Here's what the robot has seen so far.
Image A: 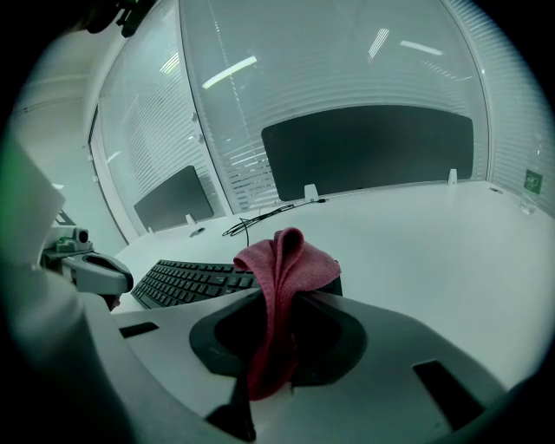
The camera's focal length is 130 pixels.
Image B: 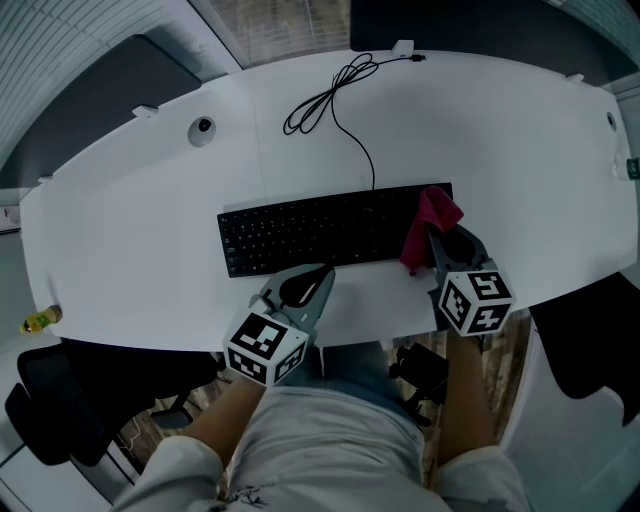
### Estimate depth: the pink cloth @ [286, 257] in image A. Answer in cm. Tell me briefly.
10.4cm or so.

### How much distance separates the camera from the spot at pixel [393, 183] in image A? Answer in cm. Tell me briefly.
Roughly 32.5cm from the viewpoint.

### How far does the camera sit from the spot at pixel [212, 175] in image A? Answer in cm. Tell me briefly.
Approximately 47.2cm.

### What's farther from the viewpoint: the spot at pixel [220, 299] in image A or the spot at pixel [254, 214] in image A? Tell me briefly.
I think the spot at pixel [254, 214] in image A.

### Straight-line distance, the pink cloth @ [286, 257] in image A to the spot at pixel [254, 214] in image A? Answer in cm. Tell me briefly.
It comes to 38.0cm.

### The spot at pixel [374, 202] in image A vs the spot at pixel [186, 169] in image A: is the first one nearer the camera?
Yes.

